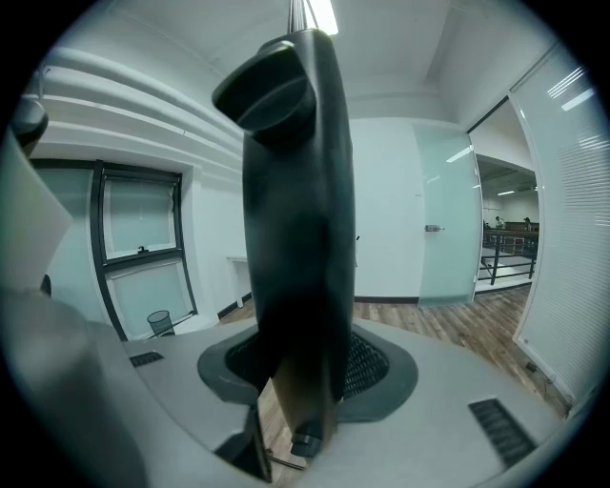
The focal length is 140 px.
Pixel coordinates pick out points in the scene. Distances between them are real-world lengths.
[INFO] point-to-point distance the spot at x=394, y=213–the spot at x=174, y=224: 264cm.
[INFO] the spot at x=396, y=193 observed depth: 156cm.
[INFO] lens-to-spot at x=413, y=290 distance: 163cm.
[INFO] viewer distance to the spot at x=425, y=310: 146cm.
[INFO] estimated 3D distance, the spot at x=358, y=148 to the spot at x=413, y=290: 203cm.
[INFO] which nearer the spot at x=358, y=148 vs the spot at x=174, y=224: The spot at x=174, y=224.
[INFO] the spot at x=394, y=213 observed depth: 160cm.
